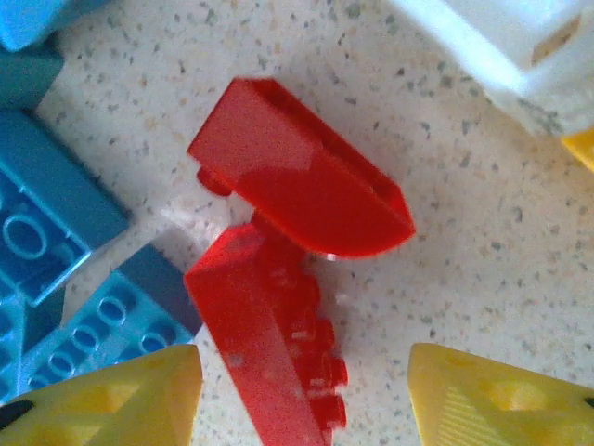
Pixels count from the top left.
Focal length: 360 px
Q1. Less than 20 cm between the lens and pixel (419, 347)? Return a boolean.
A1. True

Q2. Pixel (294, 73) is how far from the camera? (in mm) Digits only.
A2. 96

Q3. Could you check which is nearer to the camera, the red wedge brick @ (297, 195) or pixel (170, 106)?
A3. red wedge brick @ (297, 195)

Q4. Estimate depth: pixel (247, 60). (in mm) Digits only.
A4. 96

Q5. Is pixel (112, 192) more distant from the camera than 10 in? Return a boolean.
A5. False

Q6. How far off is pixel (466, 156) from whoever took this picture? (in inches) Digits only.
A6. 3.8

